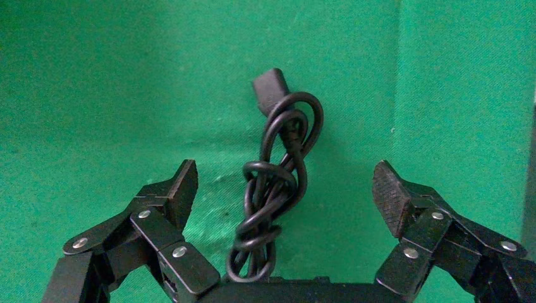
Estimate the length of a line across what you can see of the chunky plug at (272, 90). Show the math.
Physical size ≈ 2.3 cm
Opposite edges: (256, 98), (286, 85)
Size in the image = sqrt((286 - 256)^2 + (98 - 85)^2) = 33 px
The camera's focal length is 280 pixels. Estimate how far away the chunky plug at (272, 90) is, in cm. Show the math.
Depth = focal length * physical size / size in the image = 280 * 2.3 / 33 = 19.5 cm
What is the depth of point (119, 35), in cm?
20.2
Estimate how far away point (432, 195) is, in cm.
12.3
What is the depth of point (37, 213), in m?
0.22
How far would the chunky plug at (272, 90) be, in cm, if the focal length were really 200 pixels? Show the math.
Depth = focal length * physical size / size in the image = 200 * 2.3 / 33 = 13.9 cm
